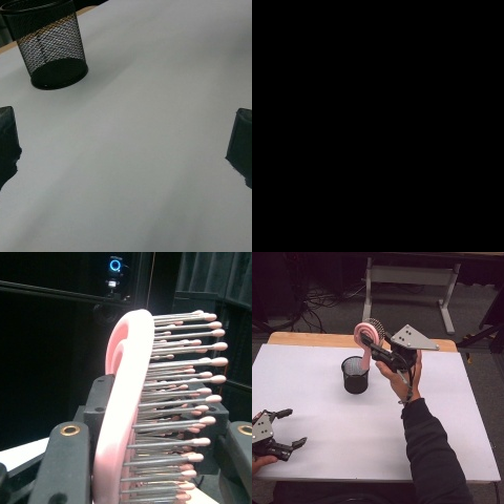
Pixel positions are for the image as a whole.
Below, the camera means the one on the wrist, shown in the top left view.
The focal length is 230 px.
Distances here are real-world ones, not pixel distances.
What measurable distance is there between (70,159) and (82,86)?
0.124 meters

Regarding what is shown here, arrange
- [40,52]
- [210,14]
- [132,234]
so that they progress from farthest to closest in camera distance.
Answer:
[210,14]
[40,52]
[132,234]

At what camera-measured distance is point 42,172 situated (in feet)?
0.607

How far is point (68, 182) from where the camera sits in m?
0.175

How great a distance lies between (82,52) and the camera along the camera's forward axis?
30.2 centimetres

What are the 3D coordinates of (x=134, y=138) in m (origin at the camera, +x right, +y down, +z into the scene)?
(0.008, 0.011, 0.207)

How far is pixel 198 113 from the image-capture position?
226 millimetres

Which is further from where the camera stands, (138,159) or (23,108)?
(23,108)

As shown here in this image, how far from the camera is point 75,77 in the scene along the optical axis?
296mm

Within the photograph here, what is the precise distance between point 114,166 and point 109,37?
1.027ft

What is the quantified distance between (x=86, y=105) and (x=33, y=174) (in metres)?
0.101

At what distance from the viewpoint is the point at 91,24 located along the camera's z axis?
0.506 metres

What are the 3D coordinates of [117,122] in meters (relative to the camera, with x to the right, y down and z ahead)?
(-0.009, -0.004, 0.227)

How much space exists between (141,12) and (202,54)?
0.294 m

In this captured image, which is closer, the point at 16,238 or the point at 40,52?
the point at 16,238

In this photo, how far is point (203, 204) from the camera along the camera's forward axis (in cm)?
15.3

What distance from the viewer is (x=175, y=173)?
17.3cm
